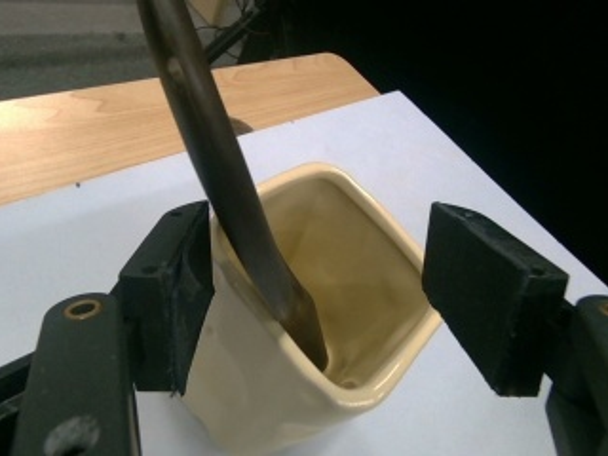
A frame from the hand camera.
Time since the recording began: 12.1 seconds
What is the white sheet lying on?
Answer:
A wooden table
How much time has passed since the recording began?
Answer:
12.1 seconds have passed since the recording began.
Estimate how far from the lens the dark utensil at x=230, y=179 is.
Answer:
0.08 meters
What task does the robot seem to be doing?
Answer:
Handling a utensil in a cup
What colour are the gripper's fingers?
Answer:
Black
